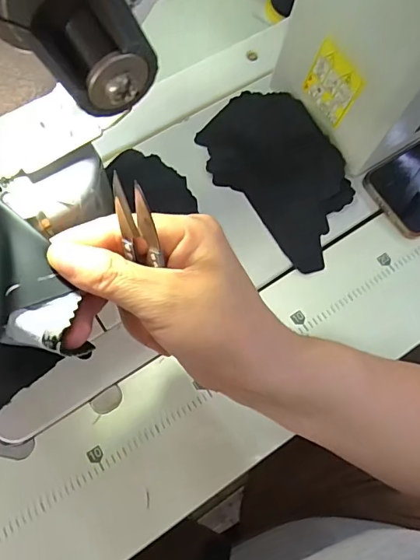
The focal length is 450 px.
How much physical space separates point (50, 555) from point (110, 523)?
47 mm

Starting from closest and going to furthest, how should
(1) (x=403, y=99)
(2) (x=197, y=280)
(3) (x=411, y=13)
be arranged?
(2) (x=197, y=280), (3) (x=411, y=13), (1) (x=403, y=99)

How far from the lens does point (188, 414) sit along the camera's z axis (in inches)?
14.13

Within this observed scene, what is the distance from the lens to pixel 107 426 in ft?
1.165

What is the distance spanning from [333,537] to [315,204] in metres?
0.295

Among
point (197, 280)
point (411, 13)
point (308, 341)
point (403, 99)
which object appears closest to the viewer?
point (197, 280)

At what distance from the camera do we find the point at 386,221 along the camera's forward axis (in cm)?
42.0

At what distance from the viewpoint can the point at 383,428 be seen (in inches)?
10.60

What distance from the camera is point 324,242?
41.3cm

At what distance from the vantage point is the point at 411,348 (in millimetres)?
363

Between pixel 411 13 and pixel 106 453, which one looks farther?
pixel 106 453

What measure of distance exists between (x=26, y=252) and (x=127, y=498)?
8.73 inches

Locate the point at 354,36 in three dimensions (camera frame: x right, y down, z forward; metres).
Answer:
(0.106, -0.179, 0.328)

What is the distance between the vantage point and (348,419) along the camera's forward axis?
25.4cm

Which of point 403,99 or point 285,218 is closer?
point 403,99

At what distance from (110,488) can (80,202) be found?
23.0cm

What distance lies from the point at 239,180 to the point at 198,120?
77 mm

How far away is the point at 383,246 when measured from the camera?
1.363ft

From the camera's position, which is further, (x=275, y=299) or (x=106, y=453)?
(x=275, y=299)

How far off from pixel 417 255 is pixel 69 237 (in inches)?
12.76

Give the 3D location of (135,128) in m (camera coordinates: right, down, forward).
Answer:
(-0.070, -0.143, 0.424)

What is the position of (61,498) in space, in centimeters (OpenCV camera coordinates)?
(-11.2, 16.6, 33.8)

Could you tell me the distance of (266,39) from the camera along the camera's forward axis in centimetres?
47.9
